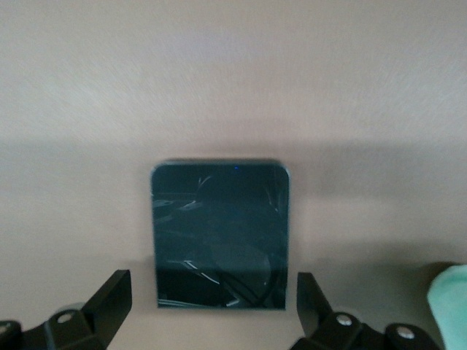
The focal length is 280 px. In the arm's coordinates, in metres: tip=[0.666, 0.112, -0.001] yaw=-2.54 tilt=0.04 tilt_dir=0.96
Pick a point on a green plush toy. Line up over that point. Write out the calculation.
Green plush toy: pixel (449, 299)
Going straight down, the gripper lands at: (216, 278)
Error right in the image ≈ 0.126 m
Error up in the image ≈ -0.006 m
Image right, in the arm's axes = (cos(yaw), sin(yaw)) = (cos(-2.54), sin(-2.54)) = (-0.824, -0.566)
Image up, in the arm's axes = (-sin(yaw), cos(yaw)) = (0.566, -0.824)
Move = error right × image right + error up × image up = 0.126 × (-0.824, -0.566) + (-0.006) × (0.566, -0.824) = (-0.107, -0.066) m
Target = tip + move = (0.666, 0.112) + (-0.107, -0.066) = (0.559, 0.046) m
Length of the move = √((-0.107)² + (-0.066)²) = 0.126 m
Lined up already (within 0.02 m)? 0.126 ≥ 0.02, so no
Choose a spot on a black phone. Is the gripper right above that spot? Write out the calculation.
Black phone: pixel (220, 233)
Going straight down, the gripper lands at: (216, 278)
Error right in the image ≈ 0.002 m
Error up in the image ≈ 0.028 m
Image right, in the arm's axes = (cos(yaw), sin(yaw)) = (cos(-2.54), sin(-2.54)) = (-0.824, -0.566)
Image up, in the arm's axes = (-sin(yaw), cos(yaw)) = (0.566, -0.824)
Move = error right × image right + error up × image up = 0.002 × (-0.824, -0.566) + 0.028 × (0.566, -0.824) = (0.014, -0.024) m
Target = tip + move = (0.666, 0.112) + (0.014, -0.024) = (0.680, 0.088) m
Length of the move = √(0.014² + (-0.024)²) = 0.028 m
Lined up (within 0.02 m)? 0.028 ≥ 0.02, so no
